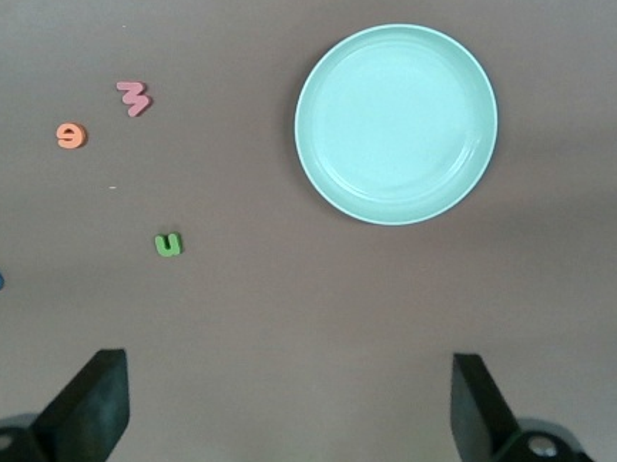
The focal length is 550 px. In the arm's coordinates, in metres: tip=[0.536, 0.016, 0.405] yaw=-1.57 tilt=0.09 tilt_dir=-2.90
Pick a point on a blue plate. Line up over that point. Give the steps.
Blue plate: at (395, 111)
Spot straight below the gripper: (307, 145)
Offset right in the picture: about 0.088 m
Offset up in the picture: about 0.031 m
Picture right, in the arm's axes = (cos(yaw), sin(yaw)) = (cos(-1.57), sin(-1.57)) = (0.001, -1.000)
Picture up, in the arm's axes = (-sin(yaw), cos(yaw)) = (1.000, 0.001)
Move = offset right * picture right + offset up * picture up = 0.088 * (0.001, -1.000) + 0.031 * (1.000, 0.001) = (0.031, -0.088) m
New position = tip + move = (0.536, 0.016) + (0.031, -0.088) = (0.567, -0.072) m
Length of the move = sqrt(0.031^2 + (-0.088)^2) = 0.093 m
Lined up before moving (within 0.02 m)? 0.093 >= 0.02, so no
